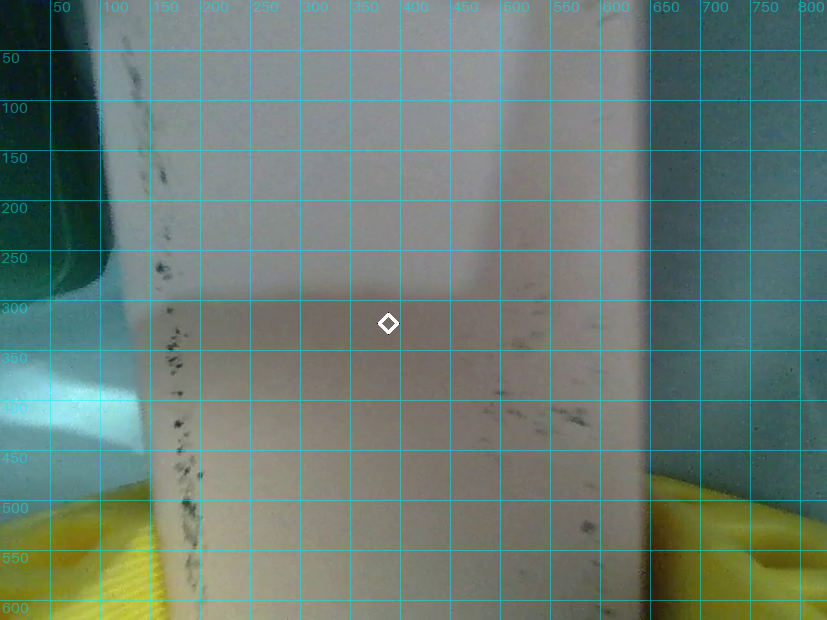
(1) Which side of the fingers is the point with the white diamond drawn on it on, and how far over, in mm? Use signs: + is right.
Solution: -4
